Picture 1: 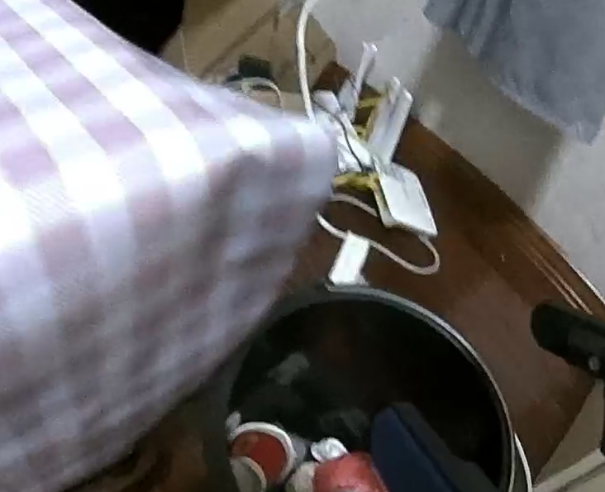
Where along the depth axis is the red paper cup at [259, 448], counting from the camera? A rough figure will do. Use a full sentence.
The picture puts the red paper cup at [259, 448] at a depth of 45 cm.
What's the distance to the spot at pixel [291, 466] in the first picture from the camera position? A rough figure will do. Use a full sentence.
The camera sees the spot at pixel [291, 466] in the first picture at a depth of 48 cm.
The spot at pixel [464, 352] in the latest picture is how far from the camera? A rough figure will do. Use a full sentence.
Seen from the camera, the spot at pixel [464, 352] in the latest picture lies at a depth of 40 cm.
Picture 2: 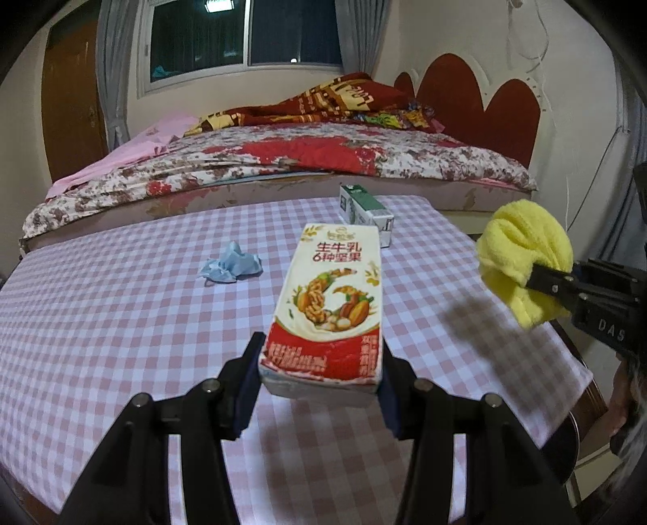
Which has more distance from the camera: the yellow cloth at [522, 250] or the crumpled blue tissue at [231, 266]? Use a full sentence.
Out of the crumpled blue tissue at [231, 266] and the yellow cloth at [522, 250], the one further from the camera is the crumpled blue tissue.
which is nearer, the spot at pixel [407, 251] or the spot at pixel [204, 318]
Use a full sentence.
From the camera's viewpoint, the closer of the spot at pixel [407, 251] and the spot at pixel [204, 318] is the spot at pixel [204, 318].
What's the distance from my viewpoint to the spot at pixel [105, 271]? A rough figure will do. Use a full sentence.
The z-distance from the camera to the spot at pixel [105, 271] is 31 cm.
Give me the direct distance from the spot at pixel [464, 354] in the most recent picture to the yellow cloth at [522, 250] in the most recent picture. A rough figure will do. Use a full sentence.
As the crow flies, the spot at pixel [464, 354] in the most recent picture to the yellow cloth at [522, 250] in the most recent picture is 14 cm.
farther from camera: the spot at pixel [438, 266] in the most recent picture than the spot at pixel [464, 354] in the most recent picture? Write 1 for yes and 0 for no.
1
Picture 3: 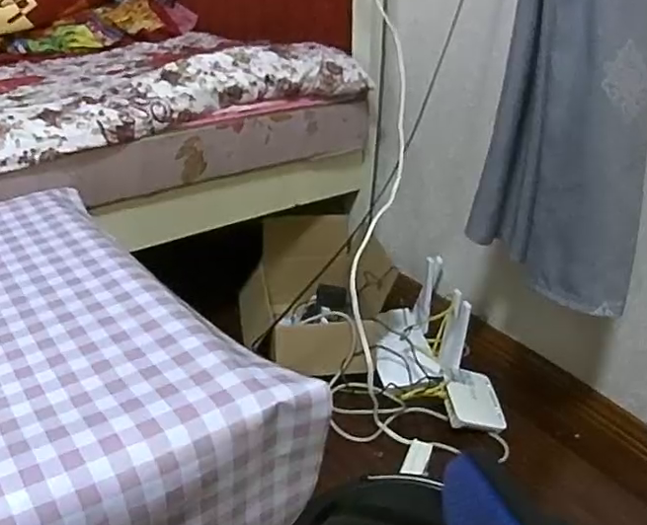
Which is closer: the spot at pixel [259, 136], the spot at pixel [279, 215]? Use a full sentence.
In the comparison between the spot at pixel [259, 136] and the spot at pixel [279, 215], the closer to the camera is the spot at pixel [259, 136].
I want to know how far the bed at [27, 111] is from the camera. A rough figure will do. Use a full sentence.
In this image, the depth of the bed at [27, 111] is roughly 86 cm.
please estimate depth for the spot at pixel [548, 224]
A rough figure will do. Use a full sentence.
Seen from the camera, the spot at pixel [548, 224] lies at a depth of 86 cm.
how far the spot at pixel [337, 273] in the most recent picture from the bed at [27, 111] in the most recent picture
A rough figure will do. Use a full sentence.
The direct distance between the spot at pixel [337, 273] in the most recent picture and the bed at [27, 111] in the most recent picture works out to 75 cm.
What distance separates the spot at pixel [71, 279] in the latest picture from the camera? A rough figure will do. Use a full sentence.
The range from the camera to the spot at pixel [71, 279] in the latest picture is 57 cm.
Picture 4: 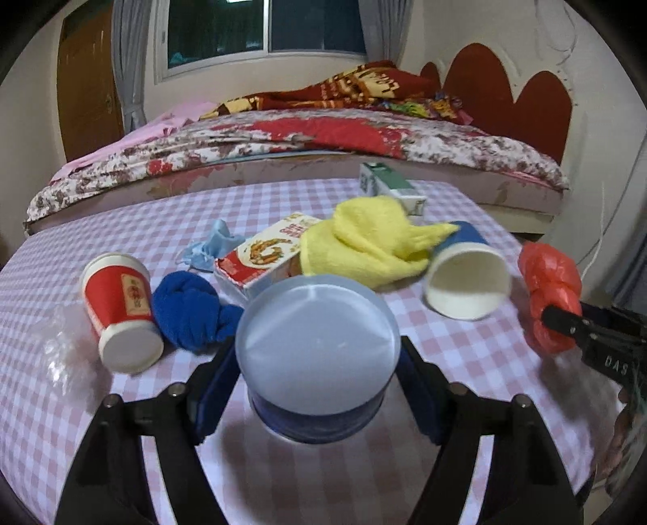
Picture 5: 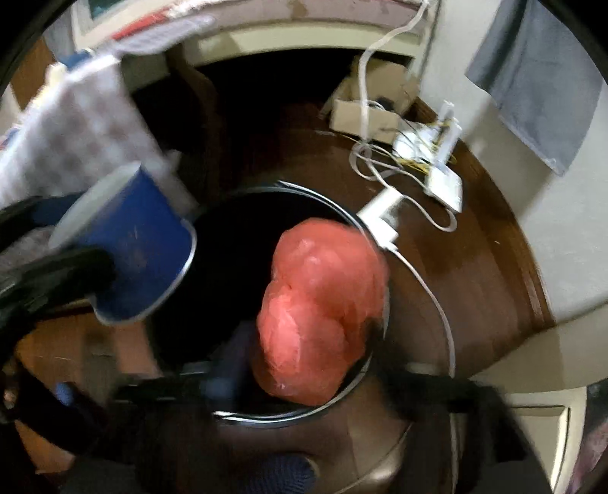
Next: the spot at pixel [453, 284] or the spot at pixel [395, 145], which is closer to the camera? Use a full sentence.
Between the spot at pixel [453, 284] and the spot at pixel [395, 145], the lens is nearest to the spot at pixel [453, 284].
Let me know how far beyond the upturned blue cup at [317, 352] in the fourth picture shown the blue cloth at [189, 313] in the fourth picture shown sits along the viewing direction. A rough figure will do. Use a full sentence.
The offset in depth of the blue cloth at [189, 313] in the fourth picture shown relative to the upturned blue cup at [317, 352] in the fourth picture shown is 6 cm.
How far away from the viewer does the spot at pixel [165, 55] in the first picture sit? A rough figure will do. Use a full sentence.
Relative to the camera, the spot at pixel [165, 55] in the first picture sits at a depth of 95 cm.
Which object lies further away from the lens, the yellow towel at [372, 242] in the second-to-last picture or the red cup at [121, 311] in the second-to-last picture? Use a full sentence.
Comparing how far the yellow towel at [372, 242] in the second-to-last picture and the red cup at [121, 311] in the second-to-last picture are from the camera, the farther is the yellow towel.
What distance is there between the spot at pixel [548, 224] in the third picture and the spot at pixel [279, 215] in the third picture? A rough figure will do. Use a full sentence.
The 3D distance between the spot at pixel [548, 224] in the third picture and the spot at pixel [279, 215] in the third picture comes to 62 cm.
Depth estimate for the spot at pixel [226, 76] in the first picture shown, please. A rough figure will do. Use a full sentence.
The spot at pixel [226, 76] in the first picture shown sits 97 cm from the camera.
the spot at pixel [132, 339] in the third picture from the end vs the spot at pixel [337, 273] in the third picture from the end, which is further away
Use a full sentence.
Between the spot at pixel [337, 273] in the third picture from the end and the spot at pixel [132, 339] in the third picture from the end, the one that lies farther from the camera is the spot at pixel [337, 273] in the third picture from the end.
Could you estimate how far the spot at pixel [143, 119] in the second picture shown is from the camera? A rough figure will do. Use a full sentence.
The picture puts the spot at pixel [143, 119] in the second picture shown at a depth of 127 cm.
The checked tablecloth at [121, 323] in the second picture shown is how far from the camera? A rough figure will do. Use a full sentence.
The picture puts the checked tablecloth at [121, 323] in the second picture shown at a depth of 23 cm.
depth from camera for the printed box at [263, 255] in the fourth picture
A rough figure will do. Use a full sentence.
The printed box at [263, 255] in the fourth picture sits 20 cm from the camera.
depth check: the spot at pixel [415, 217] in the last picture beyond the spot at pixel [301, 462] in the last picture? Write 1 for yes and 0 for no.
1
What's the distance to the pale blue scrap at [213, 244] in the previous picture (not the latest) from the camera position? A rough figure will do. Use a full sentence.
Along the camera's viewing axis, the pale blue scrap at [213, 244] in the previous picture (not the latest) is 22 cm out.
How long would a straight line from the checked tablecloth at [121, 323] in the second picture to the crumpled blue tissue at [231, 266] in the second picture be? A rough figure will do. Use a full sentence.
The 3D distance between the checked tablecloth at [121, 323] in the second picture and the crumpled blue tissue at [231, 266] in the second picture comes to 16 cm.
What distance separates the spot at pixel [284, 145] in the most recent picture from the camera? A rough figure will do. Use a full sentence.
From the lens, the spot at pixel [284, 145] in the most recent picture is about 63 cm away.
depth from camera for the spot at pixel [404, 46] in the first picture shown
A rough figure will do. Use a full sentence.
In camera coordinates, the spot at pixel [404, 46] in the first picture shown has a depth of 93 cm.
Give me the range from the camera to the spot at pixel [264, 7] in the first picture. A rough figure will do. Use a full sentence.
The range from the camera to the spot at pixel [264, 7] in the first picture is 97 cm.
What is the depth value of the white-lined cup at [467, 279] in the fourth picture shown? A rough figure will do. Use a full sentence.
The white-lined cup at [467, 279] in the fourth picture shown lies at roughly 17 cm from the camera.
